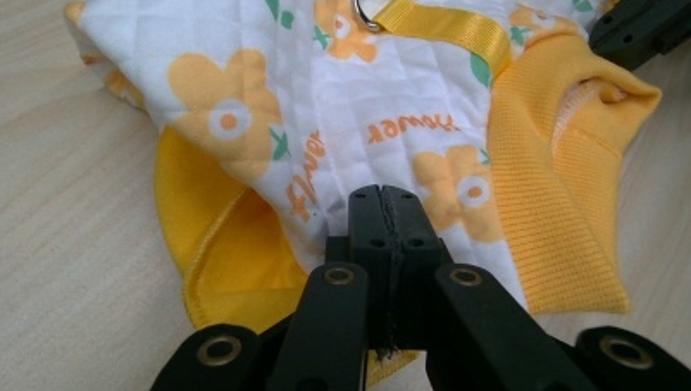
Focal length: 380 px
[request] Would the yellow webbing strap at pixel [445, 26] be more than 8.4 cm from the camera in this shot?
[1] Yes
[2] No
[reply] [1]
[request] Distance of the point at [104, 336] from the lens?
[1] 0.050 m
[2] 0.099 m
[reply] [2]
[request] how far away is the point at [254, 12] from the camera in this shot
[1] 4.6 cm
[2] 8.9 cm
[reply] [2]
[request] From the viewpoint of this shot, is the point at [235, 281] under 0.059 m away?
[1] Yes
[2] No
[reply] [2]
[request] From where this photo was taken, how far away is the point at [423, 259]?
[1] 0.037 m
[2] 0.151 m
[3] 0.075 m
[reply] [3]
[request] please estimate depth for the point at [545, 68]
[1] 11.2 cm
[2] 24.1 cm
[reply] [1]
